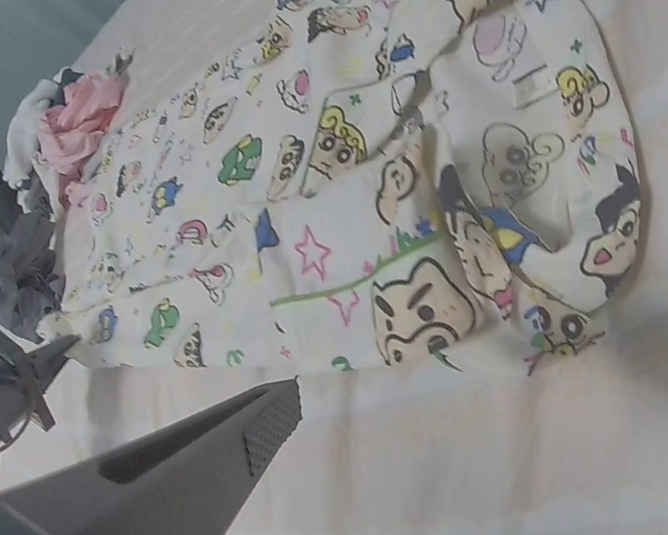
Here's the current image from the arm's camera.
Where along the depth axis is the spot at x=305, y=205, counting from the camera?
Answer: 0.217m
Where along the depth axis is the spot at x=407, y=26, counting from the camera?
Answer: 0.221m
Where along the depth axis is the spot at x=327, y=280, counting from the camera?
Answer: 0.214m
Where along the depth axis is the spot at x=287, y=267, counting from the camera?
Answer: 0.229m
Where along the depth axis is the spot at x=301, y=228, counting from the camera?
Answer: 0.221m
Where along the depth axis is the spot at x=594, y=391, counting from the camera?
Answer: 0.141m
